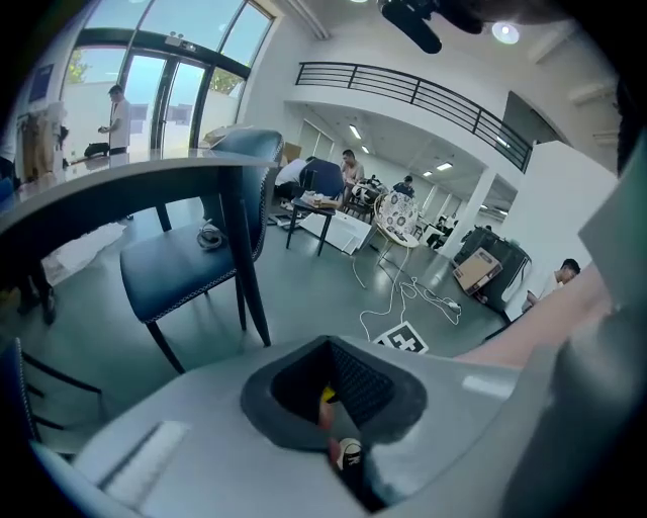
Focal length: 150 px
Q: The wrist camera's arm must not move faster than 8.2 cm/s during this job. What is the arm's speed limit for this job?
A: 8.2 cm/s
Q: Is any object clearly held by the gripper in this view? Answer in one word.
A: no
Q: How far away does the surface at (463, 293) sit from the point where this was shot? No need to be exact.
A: 1.8 m
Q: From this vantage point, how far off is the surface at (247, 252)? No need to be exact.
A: 0.3 m
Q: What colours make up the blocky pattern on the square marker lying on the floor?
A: black and white
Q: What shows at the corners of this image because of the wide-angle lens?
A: dark, black vignetting
